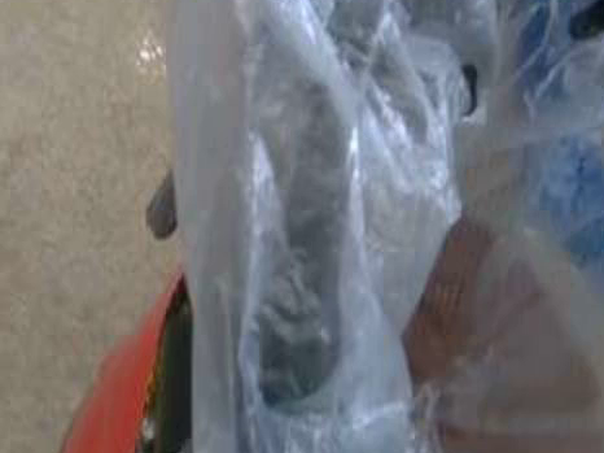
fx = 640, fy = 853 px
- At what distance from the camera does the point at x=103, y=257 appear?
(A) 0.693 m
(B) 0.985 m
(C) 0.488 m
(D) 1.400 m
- C
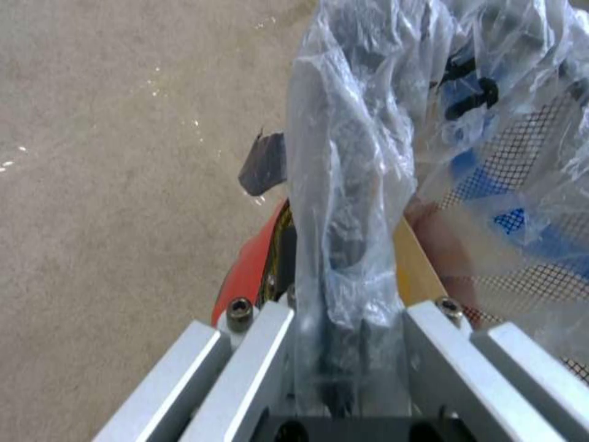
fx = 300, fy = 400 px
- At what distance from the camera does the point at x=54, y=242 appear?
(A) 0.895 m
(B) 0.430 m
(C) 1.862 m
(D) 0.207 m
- B
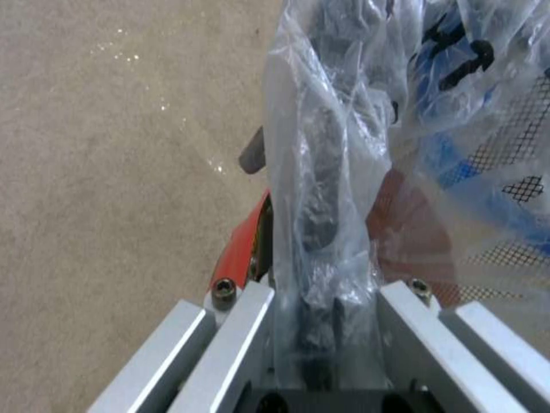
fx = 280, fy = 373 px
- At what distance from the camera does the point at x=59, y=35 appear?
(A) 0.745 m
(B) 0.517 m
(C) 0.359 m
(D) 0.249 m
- B
